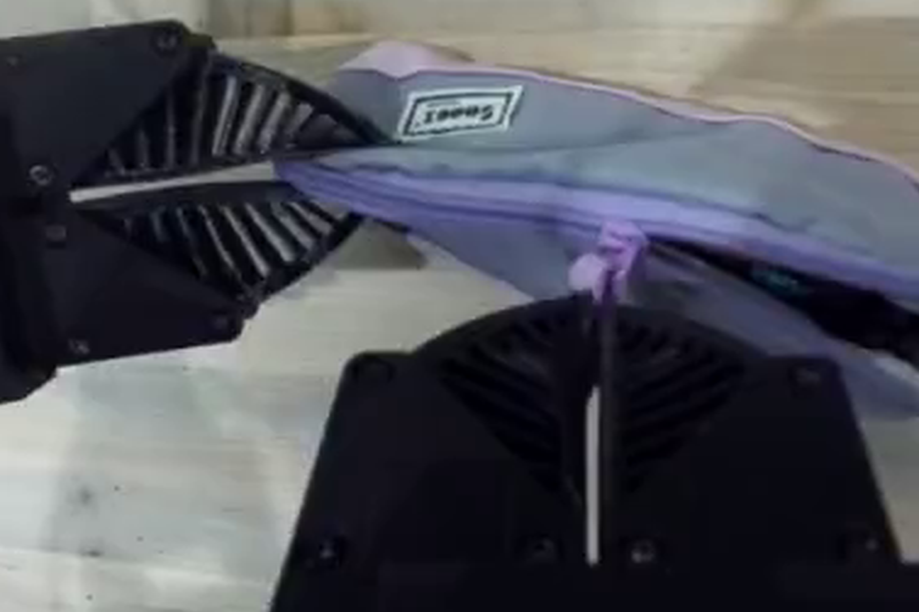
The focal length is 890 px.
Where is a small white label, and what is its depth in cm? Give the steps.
Location: (444, 113)
Edge pixels: (404, 116), (516, 108)
Size in the image = √((516 - 404)² + (116 - 108)²) = 112 px
True size ≈ 3.6 cm
Distance = focal length · true size / size in the image = 890 · 3.6 / 112 = 28.6 cm
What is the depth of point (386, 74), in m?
0.295
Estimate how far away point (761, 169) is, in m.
0.229
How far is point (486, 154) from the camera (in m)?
0.246
